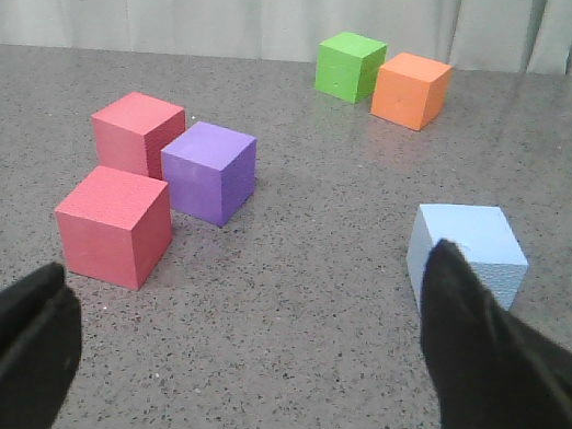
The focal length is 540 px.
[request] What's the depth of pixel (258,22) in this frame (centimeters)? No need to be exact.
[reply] The z-distance from the camera to pixel (258,22) is 71 cm.
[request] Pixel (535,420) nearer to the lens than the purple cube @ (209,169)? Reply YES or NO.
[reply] YES
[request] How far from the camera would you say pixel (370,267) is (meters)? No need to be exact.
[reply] Pixel (370,267) lies at roughly 0.44 m from the camera.
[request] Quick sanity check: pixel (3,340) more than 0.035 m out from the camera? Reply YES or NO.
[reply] YES
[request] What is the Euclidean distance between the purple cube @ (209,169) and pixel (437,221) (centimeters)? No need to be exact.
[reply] In the real scene, the purple cube @ (209,169) and pixel (437,221) are separated by 18 cm, point to point.
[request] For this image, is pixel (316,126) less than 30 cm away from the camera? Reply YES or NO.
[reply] NO
